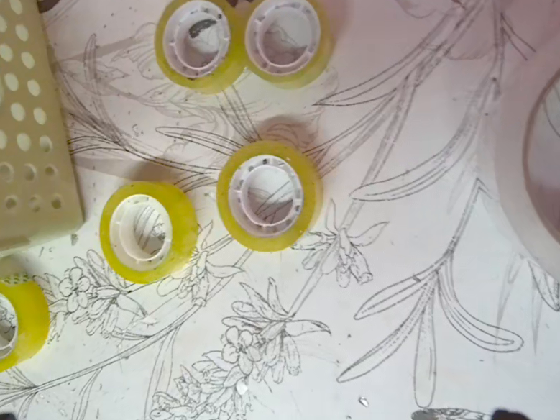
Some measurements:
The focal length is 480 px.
distance from the worktop located at (401, 343) to point (2, 144) is roughly 20.2 centimeters
The camera is separated from point (2, 144) by 21.5 centimeters.
The tape located at (272, 193) and point (424, 53) are 9.5 centimeters apart.
Along the camera's viewing axis, the worktop located at (401, 343) is 23.2 centimeters out.
The estimated depth of the tape located at (272, 193) from the camera is 24.4 centimeters.
Along the camera's viewing axis, point (424, 53) is 22.1 centimeters out.
